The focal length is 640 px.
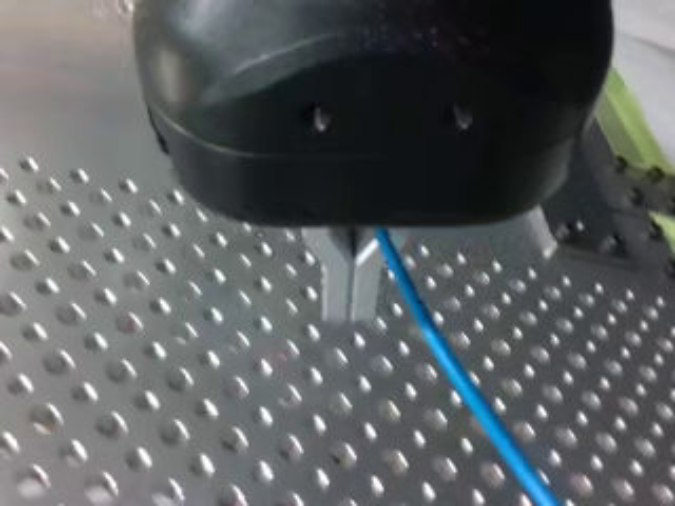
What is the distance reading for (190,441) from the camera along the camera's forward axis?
209 millimetres

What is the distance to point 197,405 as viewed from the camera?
8.65 inches

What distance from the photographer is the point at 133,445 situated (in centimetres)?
20.2

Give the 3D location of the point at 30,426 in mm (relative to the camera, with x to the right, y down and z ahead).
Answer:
(-96, 54, 194)

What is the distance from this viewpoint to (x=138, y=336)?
8.95 inches

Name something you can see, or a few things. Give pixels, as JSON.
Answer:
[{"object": "blue cable", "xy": [460, 380]}]

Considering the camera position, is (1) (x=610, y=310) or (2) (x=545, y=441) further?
(1) (x=610, y=310)

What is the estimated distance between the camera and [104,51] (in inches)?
12.87

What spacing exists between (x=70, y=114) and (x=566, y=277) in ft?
0.843

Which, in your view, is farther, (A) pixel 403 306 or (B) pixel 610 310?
(B) pixel 610 310

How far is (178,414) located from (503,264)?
186 mm

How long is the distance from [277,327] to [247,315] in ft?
0.042

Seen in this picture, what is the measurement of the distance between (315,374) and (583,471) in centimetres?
11.5

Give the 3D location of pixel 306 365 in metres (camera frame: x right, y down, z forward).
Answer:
(-0.012, 0.044, 0.246)

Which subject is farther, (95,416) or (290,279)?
(290,279)

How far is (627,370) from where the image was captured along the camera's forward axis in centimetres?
31.0

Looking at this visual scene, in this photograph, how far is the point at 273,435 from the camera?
8.72 inches

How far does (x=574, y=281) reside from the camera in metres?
0.340
